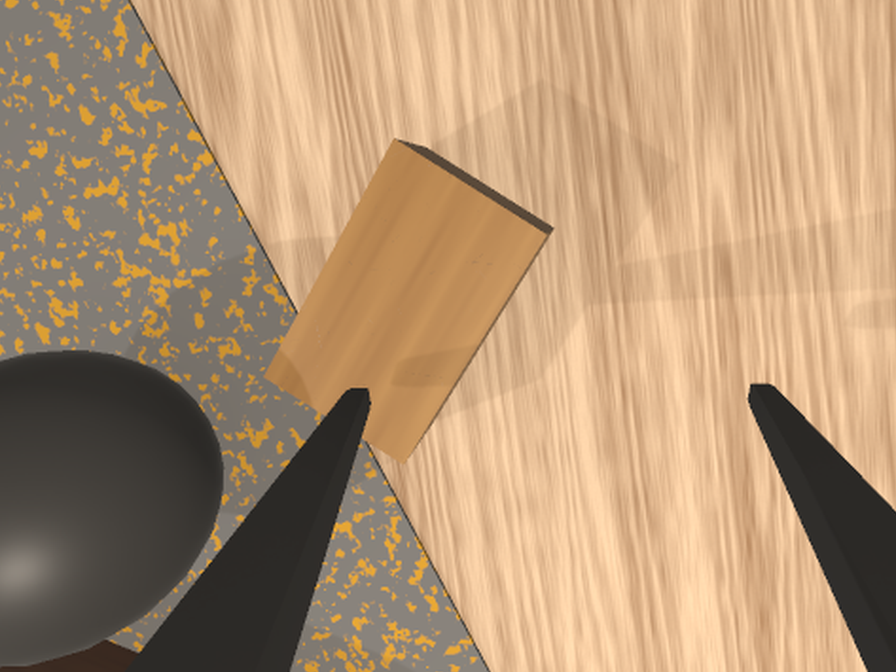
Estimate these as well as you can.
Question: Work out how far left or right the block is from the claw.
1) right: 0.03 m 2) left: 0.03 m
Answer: 2

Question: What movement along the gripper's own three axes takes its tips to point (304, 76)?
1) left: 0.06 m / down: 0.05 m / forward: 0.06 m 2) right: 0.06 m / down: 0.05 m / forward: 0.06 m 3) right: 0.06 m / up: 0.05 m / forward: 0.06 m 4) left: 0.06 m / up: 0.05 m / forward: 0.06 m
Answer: 4

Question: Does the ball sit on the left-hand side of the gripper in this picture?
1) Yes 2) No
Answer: 1

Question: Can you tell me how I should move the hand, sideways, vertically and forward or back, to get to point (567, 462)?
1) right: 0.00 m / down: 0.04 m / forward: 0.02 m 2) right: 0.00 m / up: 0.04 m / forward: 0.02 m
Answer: 1

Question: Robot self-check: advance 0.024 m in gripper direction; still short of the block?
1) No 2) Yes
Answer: 1

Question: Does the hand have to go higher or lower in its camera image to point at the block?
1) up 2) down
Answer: 1

